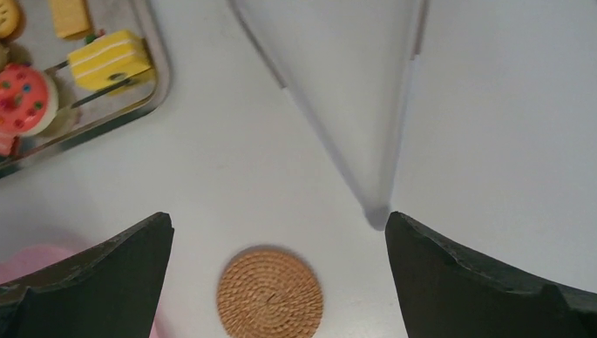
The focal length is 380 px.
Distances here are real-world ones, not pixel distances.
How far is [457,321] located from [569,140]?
0.30m

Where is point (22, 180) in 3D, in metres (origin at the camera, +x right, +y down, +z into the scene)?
(-0.292, 0.012, 0.381)

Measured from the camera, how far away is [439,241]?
11.1 cm

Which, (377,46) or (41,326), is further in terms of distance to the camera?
(377,46)

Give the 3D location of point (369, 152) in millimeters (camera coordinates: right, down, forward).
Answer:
(63, -15, 336)

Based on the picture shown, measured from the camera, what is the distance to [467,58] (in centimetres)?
32.7

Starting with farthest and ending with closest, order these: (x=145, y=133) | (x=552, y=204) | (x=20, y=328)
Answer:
(x=145, y=133) > (x=552, y=204) > (x=20, y=328)

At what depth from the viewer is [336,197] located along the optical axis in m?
0.34

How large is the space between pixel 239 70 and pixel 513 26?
239mm

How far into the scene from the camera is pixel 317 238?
34.2 centimetres

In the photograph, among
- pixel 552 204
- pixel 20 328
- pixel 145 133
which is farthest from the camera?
pixel 145 133

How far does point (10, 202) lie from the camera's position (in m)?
0.38

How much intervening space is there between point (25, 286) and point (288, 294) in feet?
0.93

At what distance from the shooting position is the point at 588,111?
31.4 cm

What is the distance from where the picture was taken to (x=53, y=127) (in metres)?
0.37

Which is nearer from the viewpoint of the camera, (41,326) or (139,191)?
(41,326)

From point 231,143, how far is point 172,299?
0.16 metres

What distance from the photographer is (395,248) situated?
140mm

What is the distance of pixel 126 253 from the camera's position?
103 mm

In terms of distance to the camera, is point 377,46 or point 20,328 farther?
point 377,46

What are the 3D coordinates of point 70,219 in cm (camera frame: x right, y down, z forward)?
(-23.5, 5.2, 37.3)

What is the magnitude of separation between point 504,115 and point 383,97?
101 mm

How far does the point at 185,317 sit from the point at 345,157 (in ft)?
0.71
